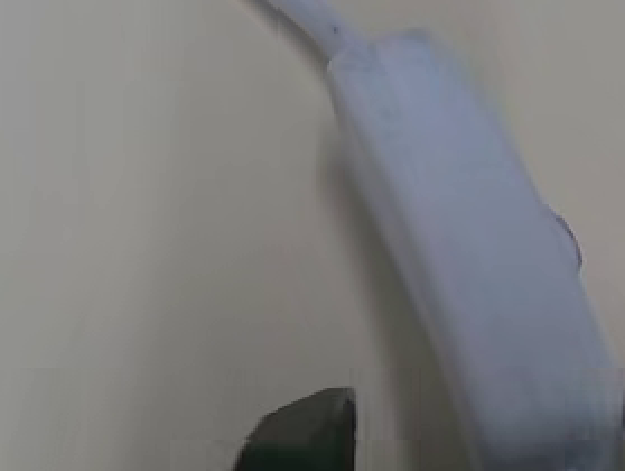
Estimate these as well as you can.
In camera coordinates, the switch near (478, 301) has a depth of 9.4 cm.
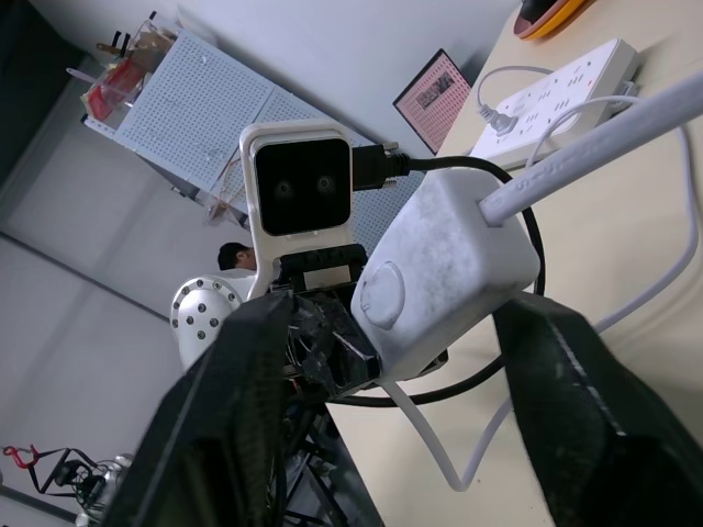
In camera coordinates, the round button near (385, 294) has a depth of 9.4 cm.
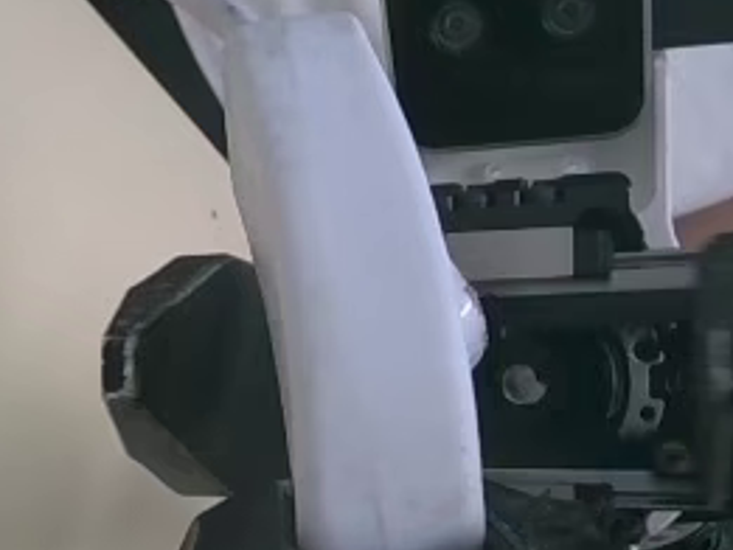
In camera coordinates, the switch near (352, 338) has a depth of 8.5 cm.
